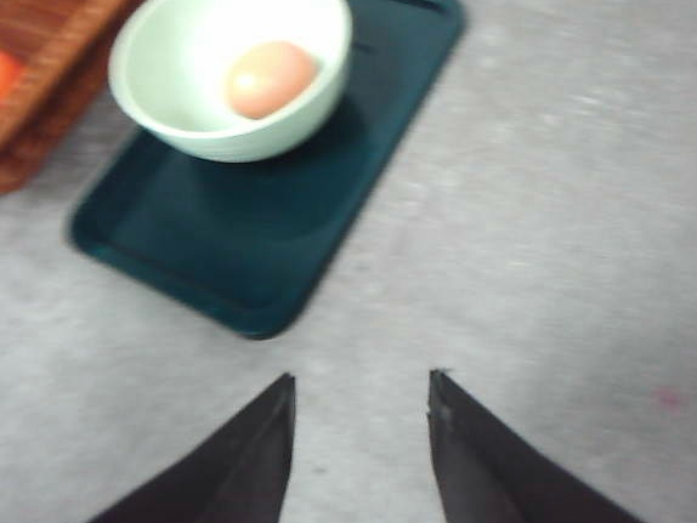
Question: Please report the distance between the lens and the point at (132, 85).
Answer: about 12.1 inches

Question: Given the point at (186, 488) and the point at (13, 265), return the one closer to the camera.
Answer: the point at (186, 488)

Question: Looking at this photo, what's the depth of the point at (151, 221)?
Answer: about 13.2 inches

Question: the camera and the point at (181, 238) less than 25 inches apart? (Y/N)
Answer: Y

Question: What distance separates the point at (159, 185) from the camera?
Answer: about 13.6 inches

Question: In this picture, how far from the camera is the point at (581, 418)?
Answer: about 9.9 inches

